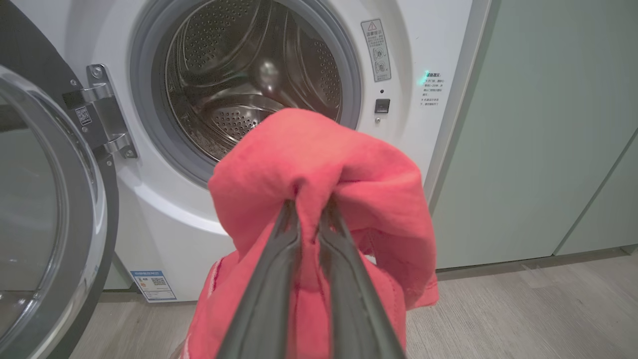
As far as I can tell, the point at (123, 287) is 54.0 centimetres from the camera.
From the lens, the point at (361, 280) is about 6.2 centimetres away.
The straight-line distance between the point at (361, 280) and the point at (118, 83) is 41.8 centimetres.
Between the point at (435, 336) and the point at (118, 83), the one more in the foreground is the point at (118, 83).
The extra depth of the point at (151, 168) over the point at (377, 38) is 7.2 centimetres.
Going straight from the point at (377, 38) to the point at (123, 287) covers 71.9 centimetres.
